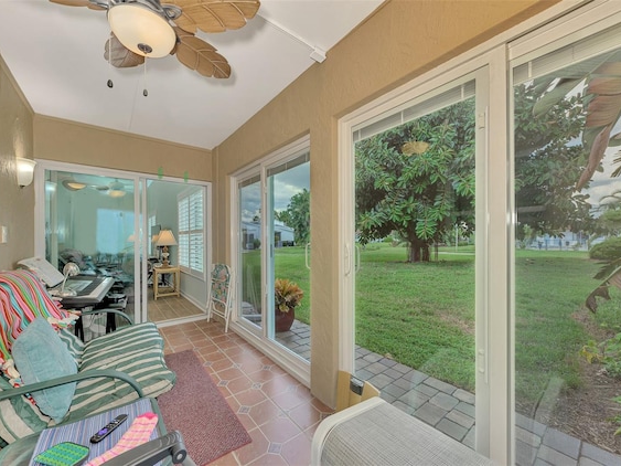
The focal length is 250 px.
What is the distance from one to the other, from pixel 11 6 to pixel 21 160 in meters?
1.35

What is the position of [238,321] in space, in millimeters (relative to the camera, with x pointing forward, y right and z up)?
(3484, -1012, -1234)

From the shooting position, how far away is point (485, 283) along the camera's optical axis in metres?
1.27

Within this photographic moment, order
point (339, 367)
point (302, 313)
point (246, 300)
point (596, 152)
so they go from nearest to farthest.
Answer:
point (596, 152) < point (339, 367) < point (302, 313) < point (246, 300)

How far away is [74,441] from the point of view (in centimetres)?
99

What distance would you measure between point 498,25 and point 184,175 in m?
3.83

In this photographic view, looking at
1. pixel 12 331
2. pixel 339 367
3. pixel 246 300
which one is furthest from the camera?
pixel 246 300

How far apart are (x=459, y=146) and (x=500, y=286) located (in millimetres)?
739

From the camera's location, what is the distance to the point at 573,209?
1.08 m

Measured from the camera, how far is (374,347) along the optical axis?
6.07ft

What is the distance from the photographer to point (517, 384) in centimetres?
118

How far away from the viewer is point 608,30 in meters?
1.00

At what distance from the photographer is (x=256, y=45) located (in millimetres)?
1858

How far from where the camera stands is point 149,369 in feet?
4.93

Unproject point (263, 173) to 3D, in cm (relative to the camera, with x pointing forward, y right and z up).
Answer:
(295, -57, 69)

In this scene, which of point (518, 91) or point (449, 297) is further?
point (449, 297)

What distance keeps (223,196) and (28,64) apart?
219 centimetres

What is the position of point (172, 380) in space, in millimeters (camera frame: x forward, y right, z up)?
(1464, -822, -872)

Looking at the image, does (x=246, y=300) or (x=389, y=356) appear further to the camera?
(x=246, y=300)

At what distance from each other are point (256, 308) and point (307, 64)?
269 cm

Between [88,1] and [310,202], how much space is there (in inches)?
65.5

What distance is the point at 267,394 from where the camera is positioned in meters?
2.10
